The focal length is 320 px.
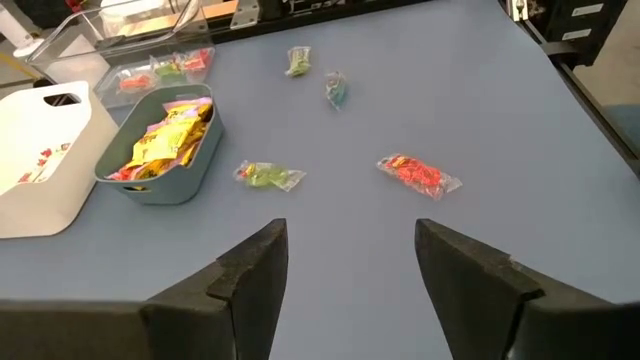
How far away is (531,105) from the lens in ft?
1.18

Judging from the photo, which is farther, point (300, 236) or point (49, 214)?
point (49, 214)

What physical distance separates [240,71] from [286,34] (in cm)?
11.6

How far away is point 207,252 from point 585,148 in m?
0.39

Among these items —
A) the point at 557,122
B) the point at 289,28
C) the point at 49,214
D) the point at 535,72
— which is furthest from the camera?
the point at 289,28

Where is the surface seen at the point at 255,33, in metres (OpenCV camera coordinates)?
(-0.121, -0.270, 0.581)

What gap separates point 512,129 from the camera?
0.34m

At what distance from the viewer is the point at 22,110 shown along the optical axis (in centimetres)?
45.0

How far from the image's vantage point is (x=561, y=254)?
10.20 inches

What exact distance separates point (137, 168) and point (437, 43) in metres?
0.43

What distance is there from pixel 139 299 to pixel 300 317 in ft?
0.53

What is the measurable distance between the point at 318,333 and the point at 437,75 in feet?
1.13

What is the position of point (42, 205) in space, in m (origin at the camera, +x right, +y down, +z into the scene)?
(-0.311, 0.024, 0.356)

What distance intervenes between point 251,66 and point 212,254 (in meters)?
0.33

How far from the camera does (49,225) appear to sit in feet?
1.22

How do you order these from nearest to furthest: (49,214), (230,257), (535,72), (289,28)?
(230,257) < (49,214) < (535,72) < (289,28)

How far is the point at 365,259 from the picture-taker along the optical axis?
28.9 cm

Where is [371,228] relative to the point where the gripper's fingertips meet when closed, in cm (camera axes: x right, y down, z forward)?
(3.6, 2.3, 19.6)

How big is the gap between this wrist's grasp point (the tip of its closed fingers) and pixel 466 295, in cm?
4.2

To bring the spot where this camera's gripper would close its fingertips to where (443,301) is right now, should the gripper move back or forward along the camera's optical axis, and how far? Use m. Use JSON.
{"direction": "back", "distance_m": 0.023}

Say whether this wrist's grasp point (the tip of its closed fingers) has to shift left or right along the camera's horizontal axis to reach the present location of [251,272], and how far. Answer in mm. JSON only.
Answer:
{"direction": "left", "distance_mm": 25}

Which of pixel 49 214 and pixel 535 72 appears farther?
pixel 535 72

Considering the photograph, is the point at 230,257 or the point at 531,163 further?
the point at 531,163

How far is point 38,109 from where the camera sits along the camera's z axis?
45.6cm

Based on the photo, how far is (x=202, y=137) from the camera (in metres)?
0.40

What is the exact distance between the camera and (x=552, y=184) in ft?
0.98

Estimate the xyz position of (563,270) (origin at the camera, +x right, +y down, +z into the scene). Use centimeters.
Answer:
(18.9, 6.8, 25.2)
